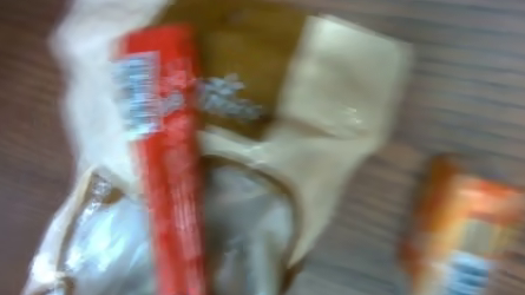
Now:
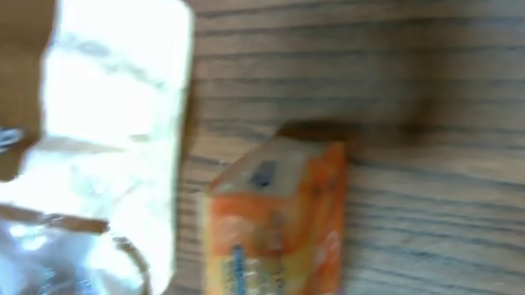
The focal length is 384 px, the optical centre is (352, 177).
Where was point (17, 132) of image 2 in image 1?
[263, 108]
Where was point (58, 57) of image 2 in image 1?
[305, 63]
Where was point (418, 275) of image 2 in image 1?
[516, 275]
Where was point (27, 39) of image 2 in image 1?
[283, 45]
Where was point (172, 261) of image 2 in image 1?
[317, 235]
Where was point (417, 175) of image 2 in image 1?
out of view
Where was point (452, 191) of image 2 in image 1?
out of view
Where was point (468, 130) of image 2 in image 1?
out of view
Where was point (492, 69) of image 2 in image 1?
out of view
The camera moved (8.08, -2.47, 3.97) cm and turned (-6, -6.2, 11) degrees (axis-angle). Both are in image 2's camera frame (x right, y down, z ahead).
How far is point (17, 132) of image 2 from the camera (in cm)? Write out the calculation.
Match in image 1: (263, 108)
Lens distortion: too large to triangulate
Estimated depth ≈ 12.3 cm
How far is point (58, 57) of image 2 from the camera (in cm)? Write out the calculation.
Match in image 1: (305, 63)
Lens distortion: small
Corrected for the turn = (305, 63) rotated by (6, 6.2, -11) degrees = (320, 27)
Parallax in x = 320 - 58 = 262 px
Pixels from centre = 320 - 352 = -32 px
Depth = (focal length · move right - pixels from centre · move ahead) / parallax = (384 · 8.08 - (-32) · 3.97) / 262 = (3102.72 - (-127.04)) / 262 = 3229.76 / 262 = 12.3 cm
